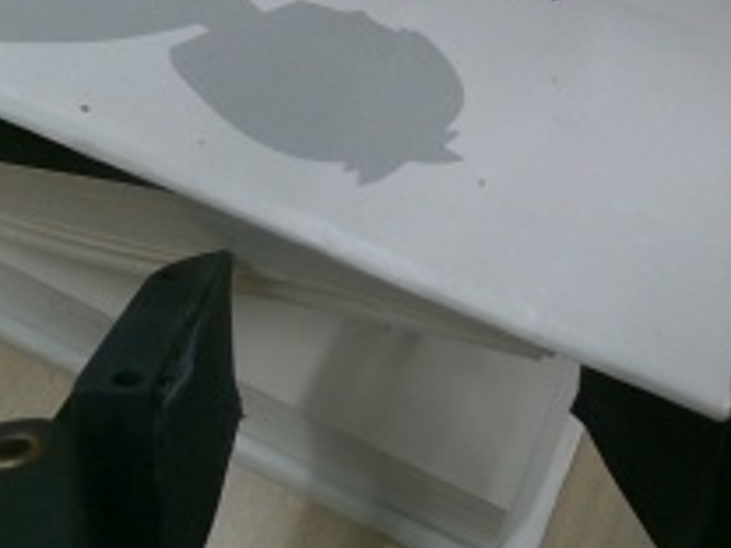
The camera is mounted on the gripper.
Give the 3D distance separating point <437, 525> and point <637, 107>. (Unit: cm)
9.4 cm.

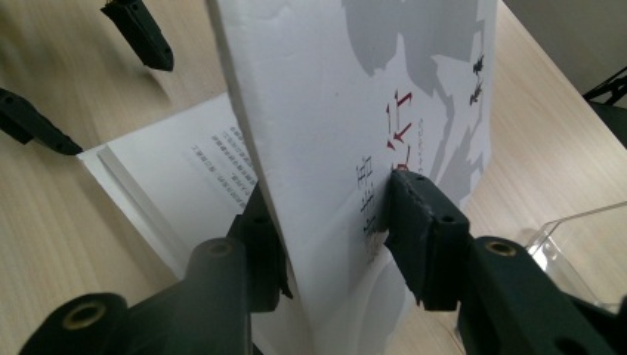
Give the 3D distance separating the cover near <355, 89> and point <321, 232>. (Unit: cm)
3.6 cm.

